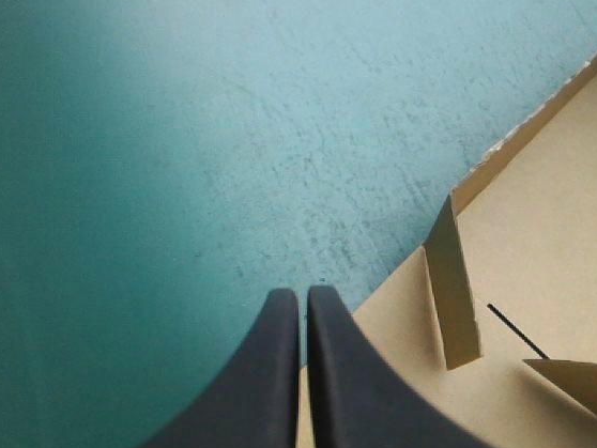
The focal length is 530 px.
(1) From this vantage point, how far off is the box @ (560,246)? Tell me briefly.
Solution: From where the picture was taken, the box @ (560,246) is about 0.365 meters away.
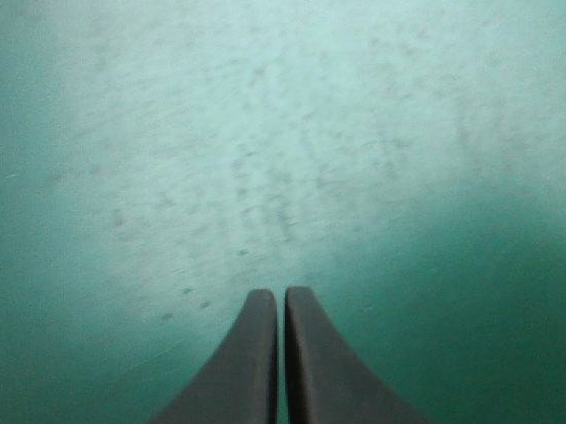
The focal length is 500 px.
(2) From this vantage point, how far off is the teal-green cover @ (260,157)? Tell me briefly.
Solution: From where the picture was taken, the teal-green cover @ (260,157) is about 0.244 meters away.
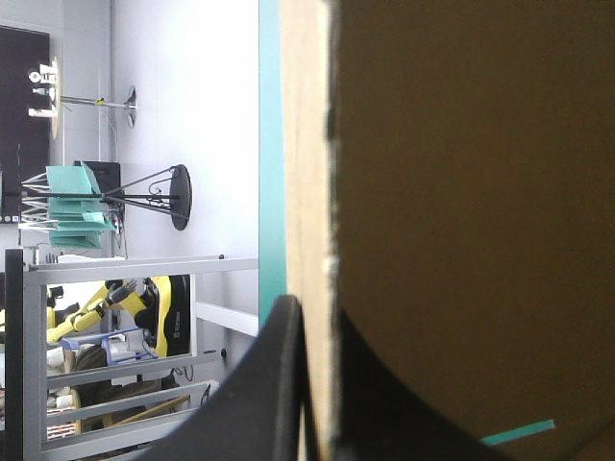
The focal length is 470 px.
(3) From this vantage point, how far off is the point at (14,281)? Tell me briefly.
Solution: From where the picture was taken, the point at (14,281) is about 1.158 meters away.
